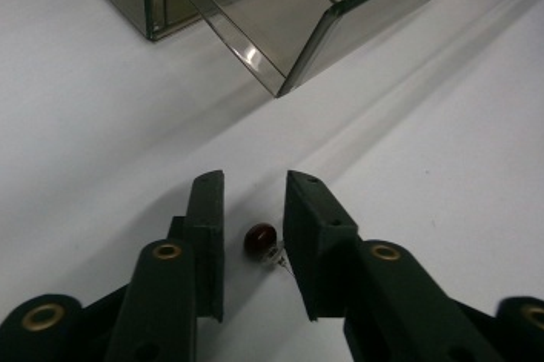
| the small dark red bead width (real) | 1.2 cm |
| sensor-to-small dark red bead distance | 11.5 cm |
